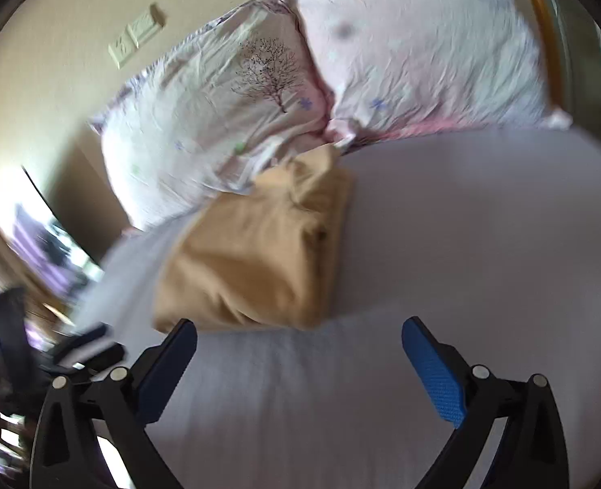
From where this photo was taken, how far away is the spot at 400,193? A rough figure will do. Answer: Roughly 0.28 m
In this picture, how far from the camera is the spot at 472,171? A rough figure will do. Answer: Roughly 0.25 m
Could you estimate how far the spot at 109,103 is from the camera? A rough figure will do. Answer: Roughly 0.42 m
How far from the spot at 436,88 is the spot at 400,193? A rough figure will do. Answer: Roughly 0.19 m
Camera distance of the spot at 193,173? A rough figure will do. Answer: Roughly 0.41 m
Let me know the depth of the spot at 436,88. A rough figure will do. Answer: Roughly 0.27 m
